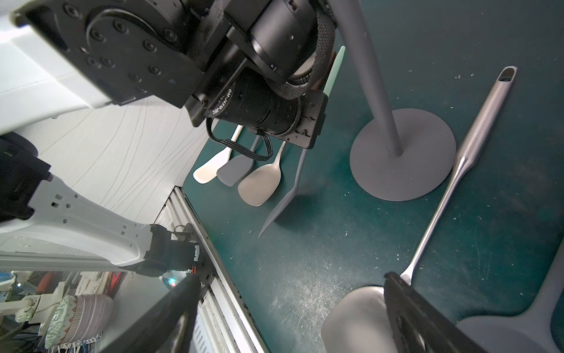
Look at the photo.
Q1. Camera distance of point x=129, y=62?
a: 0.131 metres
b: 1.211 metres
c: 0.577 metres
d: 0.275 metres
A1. a

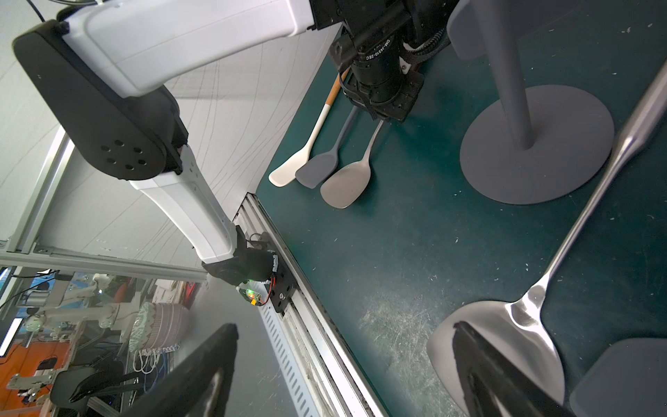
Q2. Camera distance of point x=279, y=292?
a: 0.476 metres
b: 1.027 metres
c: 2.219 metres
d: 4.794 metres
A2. a

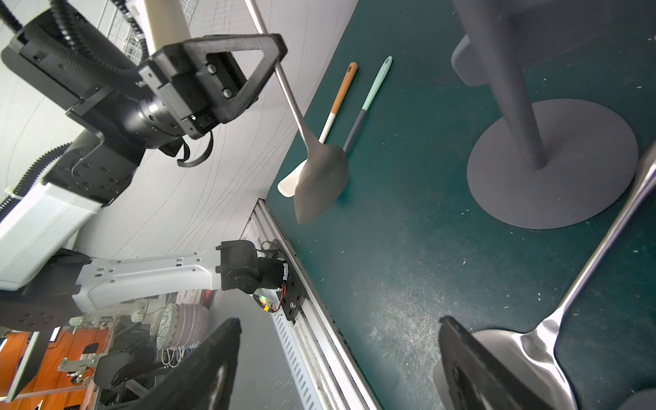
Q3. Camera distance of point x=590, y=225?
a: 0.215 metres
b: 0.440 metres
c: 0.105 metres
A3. a

